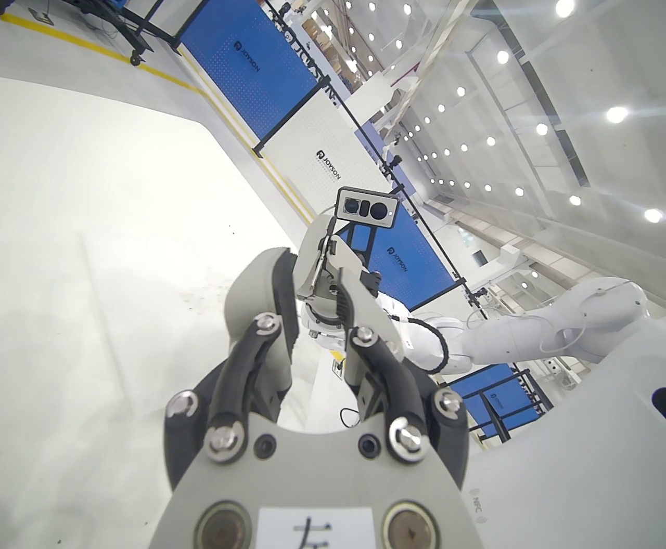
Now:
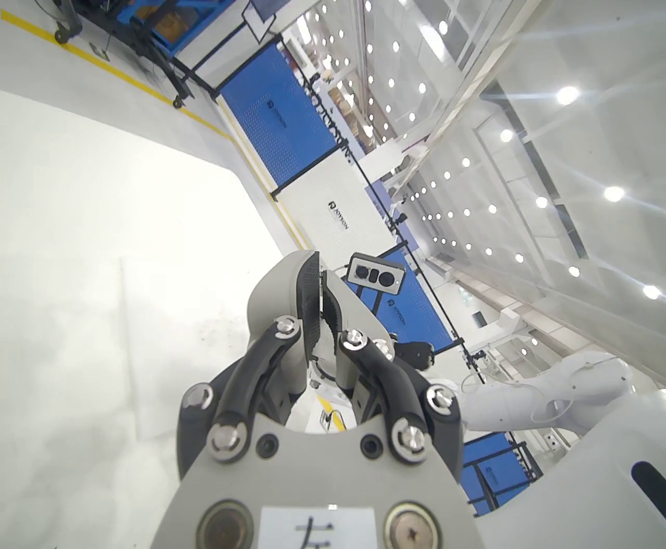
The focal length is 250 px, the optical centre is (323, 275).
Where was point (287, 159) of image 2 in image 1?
[266, 107]
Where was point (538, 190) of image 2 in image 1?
[538, 115]
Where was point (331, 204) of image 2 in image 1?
[319, 153]
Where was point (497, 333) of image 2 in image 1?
[498, 270]
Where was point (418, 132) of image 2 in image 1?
[407, 62]
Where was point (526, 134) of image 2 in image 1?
[523, 54]
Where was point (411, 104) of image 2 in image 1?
[396, 29]
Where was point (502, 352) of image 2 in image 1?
[503, 287]
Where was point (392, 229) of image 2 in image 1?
[387, 173]
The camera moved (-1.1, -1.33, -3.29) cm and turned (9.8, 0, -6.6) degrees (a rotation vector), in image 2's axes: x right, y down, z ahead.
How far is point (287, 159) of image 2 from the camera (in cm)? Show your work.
In image 1: (266, 107)
Lens distortion: small
With the camera's turn undone = (266, 107) rotated by (-9.8, 0, 6.6) degrees = (287, 158)
Shift in y = 158 - 159 = -1 px, too small to triangulate
Depth by eye ~ 317.7 cm
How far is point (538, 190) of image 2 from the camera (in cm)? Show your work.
In image 1: (538, 115)
Lens distortion: too large to triangulate
Depth by eye ~ 401.4 cm
